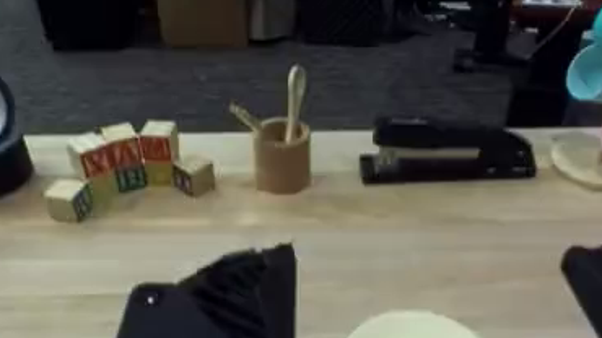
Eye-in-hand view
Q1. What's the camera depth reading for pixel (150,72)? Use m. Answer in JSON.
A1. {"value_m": 3.07}

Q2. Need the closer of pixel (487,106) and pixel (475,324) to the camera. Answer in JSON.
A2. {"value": "pixel (475,324)"}

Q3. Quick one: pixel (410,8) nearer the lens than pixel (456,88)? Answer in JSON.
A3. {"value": false}

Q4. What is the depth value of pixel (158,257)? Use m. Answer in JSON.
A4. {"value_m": 0.53}

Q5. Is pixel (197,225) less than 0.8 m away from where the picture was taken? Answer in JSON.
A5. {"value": true}

